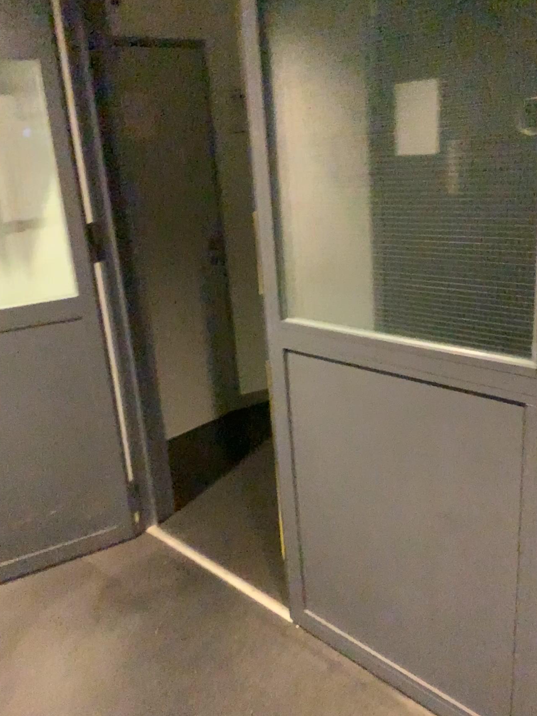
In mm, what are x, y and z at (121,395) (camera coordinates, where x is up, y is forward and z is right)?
(-150, 2655, -583)

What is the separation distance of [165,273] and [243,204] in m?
0.66

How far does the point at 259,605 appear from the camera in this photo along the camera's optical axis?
7.57 feet

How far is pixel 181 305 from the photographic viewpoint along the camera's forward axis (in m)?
3.68

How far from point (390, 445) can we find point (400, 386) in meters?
0.17

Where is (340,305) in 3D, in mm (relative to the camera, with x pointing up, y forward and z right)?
(134, 1694, 183)

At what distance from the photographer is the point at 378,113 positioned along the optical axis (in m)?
1.46

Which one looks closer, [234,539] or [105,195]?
[105,195]

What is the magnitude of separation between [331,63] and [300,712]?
5.54ft

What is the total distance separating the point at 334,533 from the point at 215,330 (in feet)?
7.08

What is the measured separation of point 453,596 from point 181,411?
233 centimetres

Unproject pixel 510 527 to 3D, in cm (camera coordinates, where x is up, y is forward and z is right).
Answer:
(-37, 148, 53)

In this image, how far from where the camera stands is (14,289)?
92.3 inches

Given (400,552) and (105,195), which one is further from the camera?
(105,195)

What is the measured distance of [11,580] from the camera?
254 centimetres

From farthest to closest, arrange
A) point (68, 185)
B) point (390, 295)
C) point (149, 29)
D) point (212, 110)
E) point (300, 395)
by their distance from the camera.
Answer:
1. point (212, 110)
2. point (149, 29)
3. point (68, 185)
4. point (300, 395)
5. point (390, 295)

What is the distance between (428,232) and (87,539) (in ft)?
6.29

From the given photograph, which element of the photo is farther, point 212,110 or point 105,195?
point 212,110

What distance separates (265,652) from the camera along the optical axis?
2091 mm

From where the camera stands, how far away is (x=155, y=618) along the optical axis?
2.30 meters

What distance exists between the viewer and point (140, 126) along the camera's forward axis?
3.28m

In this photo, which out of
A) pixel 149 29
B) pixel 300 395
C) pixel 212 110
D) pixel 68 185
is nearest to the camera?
pixel 300 395

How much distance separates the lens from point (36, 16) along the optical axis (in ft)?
7.14
